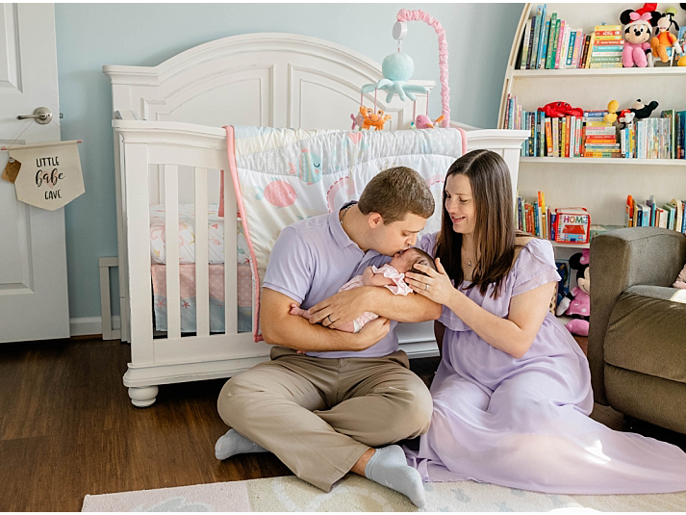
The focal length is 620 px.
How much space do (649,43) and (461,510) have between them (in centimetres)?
234

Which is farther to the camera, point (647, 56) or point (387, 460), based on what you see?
point (647, 56)

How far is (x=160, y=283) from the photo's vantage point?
5.98 feet

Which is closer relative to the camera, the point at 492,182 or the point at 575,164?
the point at 492,182

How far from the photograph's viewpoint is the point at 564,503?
4.48ft

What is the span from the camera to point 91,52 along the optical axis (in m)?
2.36

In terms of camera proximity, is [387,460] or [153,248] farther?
[153,248]

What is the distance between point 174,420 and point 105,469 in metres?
0.31

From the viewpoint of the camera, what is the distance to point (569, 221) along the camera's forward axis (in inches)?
111

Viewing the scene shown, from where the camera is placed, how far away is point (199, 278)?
5.99 ft

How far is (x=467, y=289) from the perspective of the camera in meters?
1.65

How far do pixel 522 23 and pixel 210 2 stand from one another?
1338 mm

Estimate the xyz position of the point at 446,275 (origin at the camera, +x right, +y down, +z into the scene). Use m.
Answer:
(0.27, 0.05, 1.60)

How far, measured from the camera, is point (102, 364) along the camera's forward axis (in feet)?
7.26

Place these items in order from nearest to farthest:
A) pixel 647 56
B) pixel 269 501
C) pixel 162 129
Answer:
pixel 269 501, pixel 162 129, pixel 647 56

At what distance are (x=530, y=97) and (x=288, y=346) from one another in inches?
77.0

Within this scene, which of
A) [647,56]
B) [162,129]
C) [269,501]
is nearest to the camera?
[269,501]

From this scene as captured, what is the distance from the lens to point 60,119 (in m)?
2.35

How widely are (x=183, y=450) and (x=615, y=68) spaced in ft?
7.74

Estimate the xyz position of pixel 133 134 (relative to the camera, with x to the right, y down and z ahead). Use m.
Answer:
(-0.56, -0.33, 1.67)

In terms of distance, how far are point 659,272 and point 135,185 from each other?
1.54m

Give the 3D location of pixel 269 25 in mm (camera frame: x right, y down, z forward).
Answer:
(-303, -960, 2574)

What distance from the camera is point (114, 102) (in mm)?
2363
